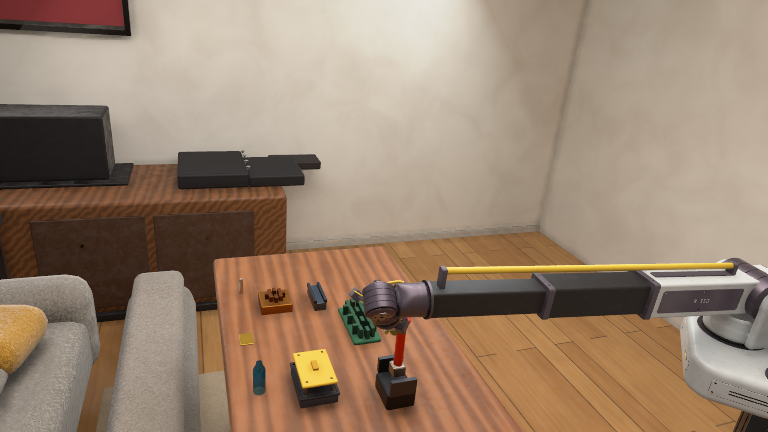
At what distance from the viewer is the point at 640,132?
11.702ft

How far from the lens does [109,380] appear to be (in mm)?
2526

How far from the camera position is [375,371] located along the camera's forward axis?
1.490 meters

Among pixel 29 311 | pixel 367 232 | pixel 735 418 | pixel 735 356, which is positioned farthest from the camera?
pixel 367 232

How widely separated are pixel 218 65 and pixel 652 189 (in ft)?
9.582

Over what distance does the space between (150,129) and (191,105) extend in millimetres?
294

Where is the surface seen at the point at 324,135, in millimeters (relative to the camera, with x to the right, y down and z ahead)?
(-417, -564, 3706)

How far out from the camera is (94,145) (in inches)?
113.44

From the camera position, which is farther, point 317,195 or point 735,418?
point 317,195

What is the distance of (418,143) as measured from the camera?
3.972 m

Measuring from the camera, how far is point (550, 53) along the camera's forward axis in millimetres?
4046

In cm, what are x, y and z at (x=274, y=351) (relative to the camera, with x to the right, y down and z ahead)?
(-31.8, 39.4, 153.5)

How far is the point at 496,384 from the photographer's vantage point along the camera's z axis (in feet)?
8.960

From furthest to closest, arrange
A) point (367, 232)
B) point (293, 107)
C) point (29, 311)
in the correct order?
point (367, 232), point (293, 107), point (29, 311)

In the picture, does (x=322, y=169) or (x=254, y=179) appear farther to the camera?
(x=322, y=169)

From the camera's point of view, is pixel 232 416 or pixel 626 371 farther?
pixel 626 371

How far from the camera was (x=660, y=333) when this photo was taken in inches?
130.22

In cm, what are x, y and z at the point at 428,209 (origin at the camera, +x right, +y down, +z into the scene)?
(35.6, -5.2, 422.8)

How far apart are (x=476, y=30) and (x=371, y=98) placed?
90.2 centimetres

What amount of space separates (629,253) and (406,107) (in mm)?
1886

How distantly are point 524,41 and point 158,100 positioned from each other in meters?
2.596

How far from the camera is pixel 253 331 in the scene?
63.62 inches

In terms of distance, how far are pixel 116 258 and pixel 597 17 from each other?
3602mm
